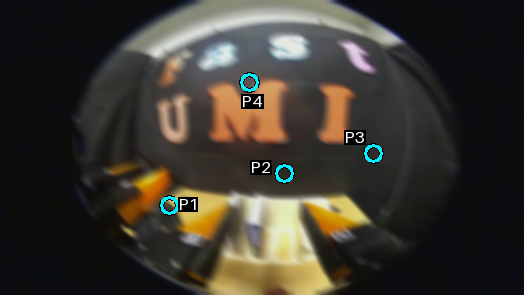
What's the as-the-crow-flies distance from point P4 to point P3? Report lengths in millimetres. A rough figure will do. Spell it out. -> Seven hundred eighty-five millimetres.
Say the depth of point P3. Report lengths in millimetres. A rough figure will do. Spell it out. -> Five hundred forty-nine millimetres.
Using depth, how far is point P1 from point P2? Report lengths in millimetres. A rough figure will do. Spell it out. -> Six hundred thirty-three millimetres.
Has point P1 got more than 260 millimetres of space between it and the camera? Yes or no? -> Yes.
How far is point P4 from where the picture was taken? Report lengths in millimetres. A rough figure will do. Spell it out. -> Five hundred seventeen millimetres.
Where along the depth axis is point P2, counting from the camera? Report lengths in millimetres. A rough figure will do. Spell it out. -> Six hundred forty-three millimetres.
